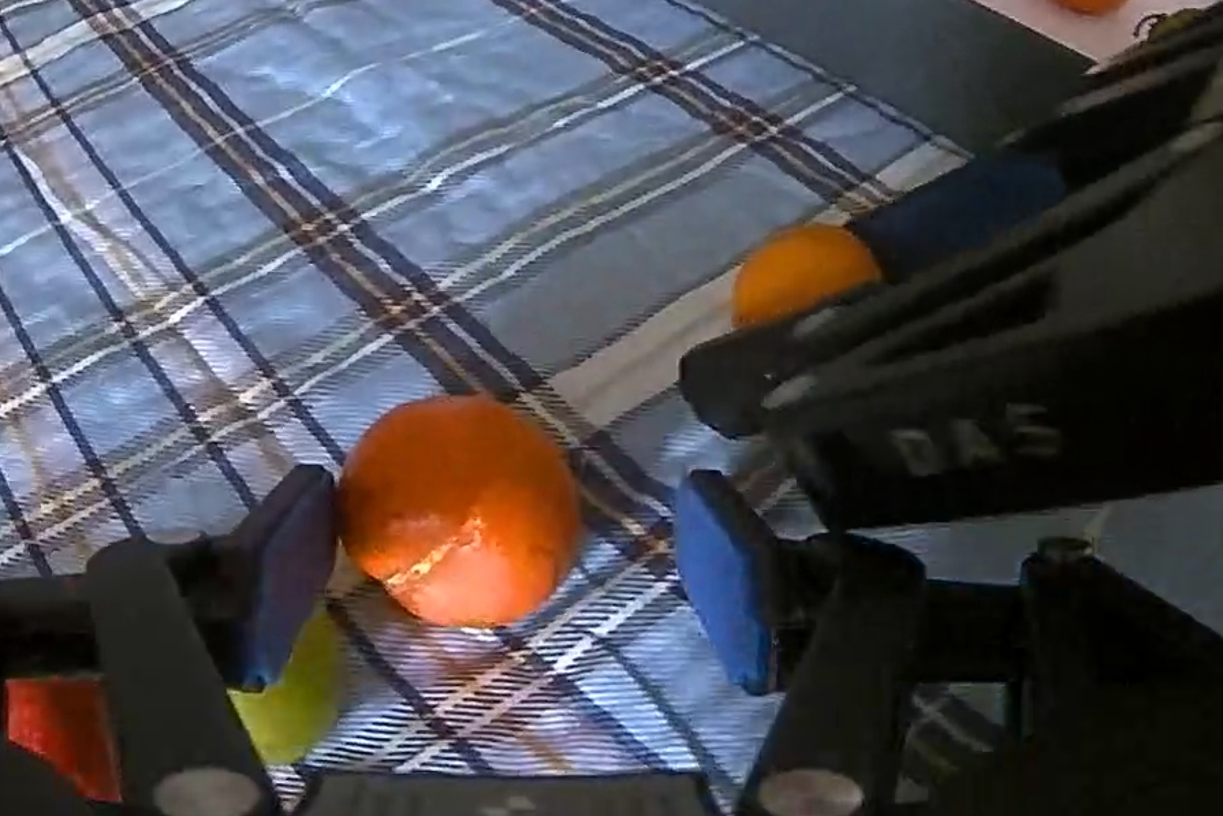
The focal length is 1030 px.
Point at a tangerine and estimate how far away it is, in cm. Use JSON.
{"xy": [455, 496], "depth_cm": 14.6}
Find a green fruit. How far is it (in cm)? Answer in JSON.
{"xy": [295, 707], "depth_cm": 13.8}
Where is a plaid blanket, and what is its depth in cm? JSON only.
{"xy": [60, 207], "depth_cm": 25.0}
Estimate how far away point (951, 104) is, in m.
0.245
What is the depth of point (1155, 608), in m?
0.076
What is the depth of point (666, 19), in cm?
30.4
